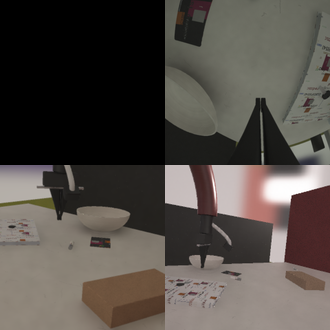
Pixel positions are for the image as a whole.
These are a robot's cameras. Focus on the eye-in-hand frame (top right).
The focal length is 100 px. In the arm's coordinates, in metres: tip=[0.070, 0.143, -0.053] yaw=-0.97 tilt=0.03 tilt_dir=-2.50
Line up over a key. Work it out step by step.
Key: at (325, 93)
Where the gripper would land: (259, 82)
Offset right in the picture ≈ 0.125 m
Offset up in the picture ≈ -0.013 m
Picture right, in the arm's axes = (cos(yaw), sin(yaw)) = (cos(-0.97), sin(-0.97)) = (0.565, -0.825)
Picture up, in the arm's axes = (-sin(yaw), cos(yaw)) = (0.825, 0.565)
Move = offset right * picture right + offset up * picture up = 0.125 * (0.565, -0.825) + (-0.013) * (0.825, 0.565) = (0.060, -0.110) m
New position = tip + move = (0.070, 0.143) + (0.060, -0.110) = (0.130, 0.033) m
Distance to move = sqrt(0.060^2 + (-0.110)^2) = 0.125 m
Lined up to begin with (within 0.02 m)? 0.125 >= 0.02, so no
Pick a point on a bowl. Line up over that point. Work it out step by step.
Bowl: at (179, 100)
Where the gripper would land: (259, 82)
Offset right in the picture ≈ -0.184 m
Offset up in the picture ≈ -0.057 m
Picture right, in the arm's axes = (cos(yaw), sin(yaw)) = (cos(-0.97), sin(-0.97)) = (0.565, -0.825)
Picture up, in the arm's axes = (-sin(yaw), cos(yaw)) = (0.825, 0.565)
Move = offset right * picture right + offset up * picture up = -0.184 * (0.565, -0.825) + (-0.057) * (0.825, 0.565) = (-0.151, 0.120) m
New position = tip + move = (0.070, 0.143) + (-0.151, 0.120) = (-0.081, 0.263) m
Distance to move = sqrt((-0.151)^2 + 0.120^2) = 0.193 m
Lined up to begin with (within 0.02 m)? 0.193 >= 0.02, so no
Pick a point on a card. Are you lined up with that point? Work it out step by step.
Card: at (192, 17)
Where the gripper would land: (259, 82)
Offset right in the picture ≈ -0.090 m
Offset up in the picture ≈ 0.103 m
Picture right, in the arm's axes = (cos(yaw), sin(yaw)) = (cos(-0.97), sin(-0.97)) = (0.565, -0.825)
Picture up, in the arm's axes = (-sin(yaw), cos(yaw)) = (0.825, 0.565)
Move = offset right * picture right + offset up * picture up = -0.090 * (0.565, -0.825) + 0.103 * (0.825, 0.565) = (0.034, 0.132) m
New position = tip + move = (0.070, 0.143) + (0.034, 0.132) = (0.104, 0.275) m
Distance to move = sqrt(0.034^2 + 0.132^2) = 0.136 m
Lined up (within 0.02 m)? 0.136 >= 0.02, so no
